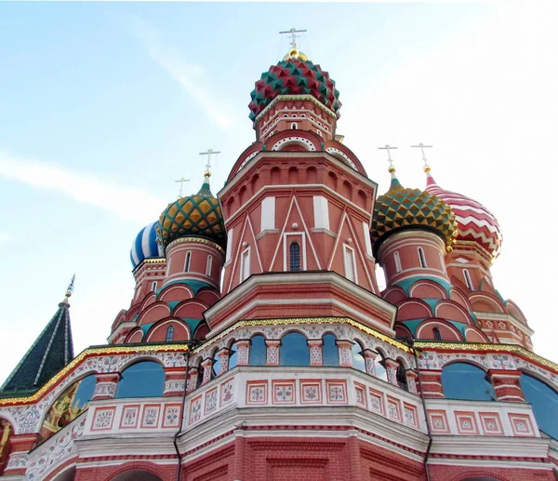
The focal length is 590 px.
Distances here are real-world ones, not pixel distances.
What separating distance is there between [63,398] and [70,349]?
3.83 m

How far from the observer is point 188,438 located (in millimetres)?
10586

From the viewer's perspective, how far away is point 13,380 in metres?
14.3

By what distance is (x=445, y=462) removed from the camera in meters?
10.7

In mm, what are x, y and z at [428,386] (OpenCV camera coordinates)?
(3008, 2943, 11859)

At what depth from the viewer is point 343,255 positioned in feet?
43.2

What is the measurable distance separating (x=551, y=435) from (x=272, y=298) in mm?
6317

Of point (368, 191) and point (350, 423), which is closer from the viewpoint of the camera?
point (350, 423)

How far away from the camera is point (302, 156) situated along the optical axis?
47.5ft

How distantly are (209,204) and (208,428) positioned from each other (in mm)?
9675

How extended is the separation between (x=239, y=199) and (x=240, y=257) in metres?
1.98

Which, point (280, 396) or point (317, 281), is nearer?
point (280, 396)

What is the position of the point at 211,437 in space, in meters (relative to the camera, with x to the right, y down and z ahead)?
(-1.17, 3.42, 10.20)

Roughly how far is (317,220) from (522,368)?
5364mm

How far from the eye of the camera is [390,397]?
10773mm

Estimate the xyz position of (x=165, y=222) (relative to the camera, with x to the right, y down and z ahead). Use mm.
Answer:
(-3667, -569, 18938)

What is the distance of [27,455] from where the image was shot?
476 inches

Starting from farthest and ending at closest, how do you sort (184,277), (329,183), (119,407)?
1. (184,277)
2. (329,183)
3. (119,407)

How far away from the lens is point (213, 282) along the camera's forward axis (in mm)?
17844

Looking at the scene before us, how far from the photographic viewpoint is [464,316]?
15.5m

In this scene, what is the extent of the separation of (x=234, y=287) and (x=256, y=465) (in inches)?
160

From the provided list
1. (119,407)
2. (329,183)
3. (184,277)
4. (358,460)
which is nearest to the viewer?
(358,460)

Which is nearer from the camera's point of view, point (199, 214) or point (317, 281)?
point (317, 281)
